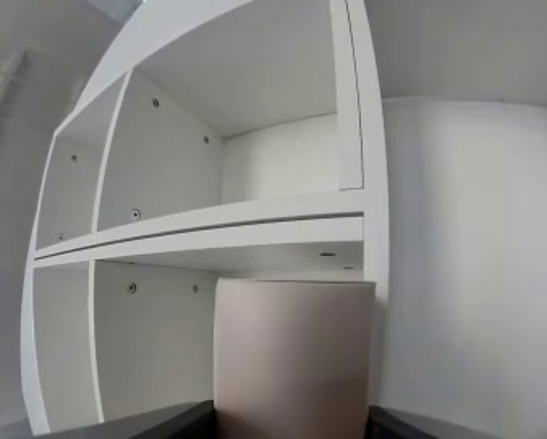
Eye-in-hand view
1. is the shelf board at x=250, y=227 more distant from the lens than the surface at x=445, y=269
no
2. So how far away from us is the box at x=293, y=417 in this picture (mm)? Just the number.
66
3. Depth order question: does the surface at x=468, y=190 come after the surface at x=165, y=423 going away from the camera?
yes
